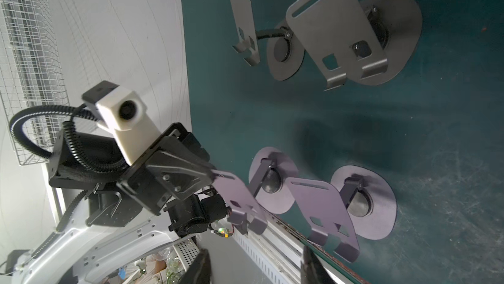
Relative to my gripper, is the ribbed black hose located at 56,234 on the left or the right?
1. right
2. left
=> 2
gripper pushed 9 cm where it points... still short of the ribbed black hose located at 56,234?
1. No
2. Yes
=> 2
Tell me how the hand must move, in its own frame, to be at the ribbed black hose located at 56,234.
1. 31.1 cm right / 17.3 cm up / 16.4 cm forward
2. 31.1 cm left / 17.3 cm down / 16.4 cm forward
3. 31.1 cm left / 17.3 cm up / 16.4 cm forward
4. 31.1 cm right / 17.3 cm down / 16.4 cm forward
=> 2
